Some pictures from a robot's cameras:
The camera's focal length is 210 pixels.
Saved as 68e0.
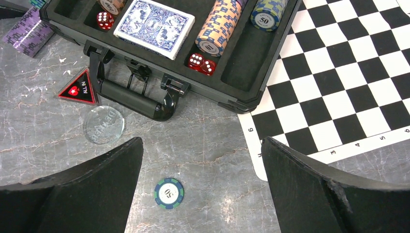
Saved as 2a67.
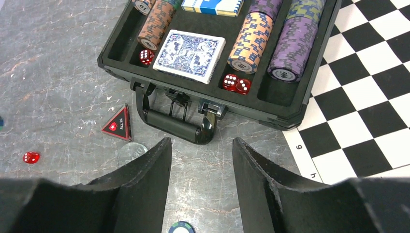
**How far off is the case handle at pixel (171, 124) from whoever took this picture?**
roughly 30.8 cm

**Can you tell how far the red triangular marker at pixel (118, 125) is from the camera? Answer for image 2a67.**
roughly 35.6 cm

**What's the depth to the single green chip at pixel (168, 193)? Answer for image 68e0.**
roughly 28.1 cm

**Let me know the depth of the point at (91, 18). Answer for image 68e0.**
roughly 29.5 cm

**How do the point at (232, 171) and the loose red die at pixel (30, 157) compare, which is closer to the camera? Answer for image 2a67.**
the point at (232, 171)

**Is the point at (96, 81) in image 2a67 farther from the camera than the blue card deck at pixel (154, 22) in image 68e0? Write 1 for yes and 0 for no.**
1

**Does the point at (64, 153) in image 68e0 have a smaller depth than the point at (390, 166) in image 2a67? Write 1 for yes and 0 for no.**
0

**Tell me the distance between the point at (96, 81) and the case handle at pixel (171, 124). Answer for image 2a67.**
roughly 21.3 cm

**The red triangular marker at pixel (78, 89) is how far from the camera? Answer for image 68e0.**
roughly 31.3 cm

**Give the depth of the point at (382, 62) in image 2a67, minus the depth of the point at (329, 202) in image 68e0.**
19.9 cm

